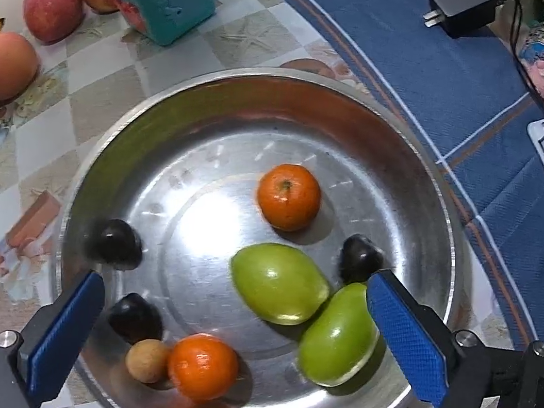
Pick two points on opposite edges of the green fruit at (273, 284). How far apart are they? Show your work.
Physical span ≈ 3.8 cm
Opposite edges: (250, 308), (305, 253)
Span in the image = √((305 - 250)² + (308 - 253)²) = 78 px
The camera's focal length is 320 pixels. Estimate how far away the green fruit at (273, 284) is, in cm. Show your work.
Distance = focal length × physical span / span in the image = 320 × 3.8 / 78 = 15.6 cm
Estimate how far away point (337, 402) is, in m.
0.14
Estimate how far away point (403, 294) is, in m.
0.09
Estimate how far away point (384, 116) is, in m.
0.17
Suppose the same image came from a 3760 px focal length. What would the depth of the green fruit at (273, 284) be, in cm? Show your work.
Distance = focal length × physical span / span in the image = 3760 × 3.8 / 78 = 183.2 cm
